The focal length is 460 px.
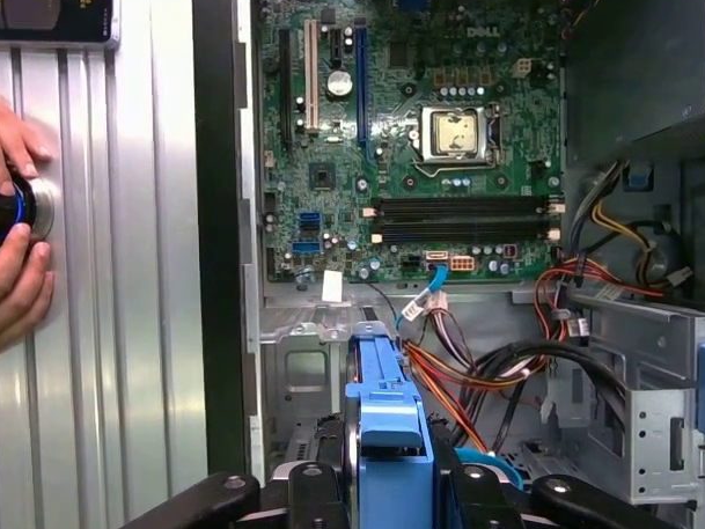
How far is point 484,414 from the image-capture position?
395 mm

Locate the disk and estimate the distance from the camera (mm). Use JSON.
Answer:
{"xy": [388, 430], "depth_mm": 125}

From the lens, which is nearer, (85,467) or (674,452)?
(674,452)

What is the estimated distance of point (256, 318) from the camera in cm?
22.6

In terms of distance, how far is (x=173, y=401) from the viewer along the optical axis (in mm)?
392

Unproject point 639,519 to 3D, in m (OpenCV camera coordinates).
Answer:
(0.059, 0.052, 0.094)

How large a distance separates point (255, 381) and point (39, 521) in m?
0.324

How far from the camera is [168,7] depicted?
382mm

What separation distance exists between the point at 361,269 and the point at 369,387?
0.725ft

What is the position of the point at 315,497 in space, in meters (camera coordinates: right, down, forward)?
(-0.008, 0.050, 0.097)

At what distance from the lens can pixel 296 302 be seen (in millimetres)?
379

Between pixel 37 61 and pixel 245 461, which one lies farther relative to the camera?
pixel 37 61

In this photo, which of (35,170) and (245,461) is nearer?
(245,461)

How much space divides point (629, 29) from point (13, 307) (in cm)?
48.8

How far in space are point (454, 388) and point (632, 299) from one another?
144 mm

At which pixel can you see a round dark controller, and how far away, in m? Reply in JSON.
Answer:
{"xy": [0, 211], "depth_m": 0.346}

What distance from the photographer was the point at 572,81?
1.229 feet

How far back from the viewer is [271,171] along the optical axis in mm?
370

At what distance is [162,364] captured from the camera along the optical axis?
1.282 feet
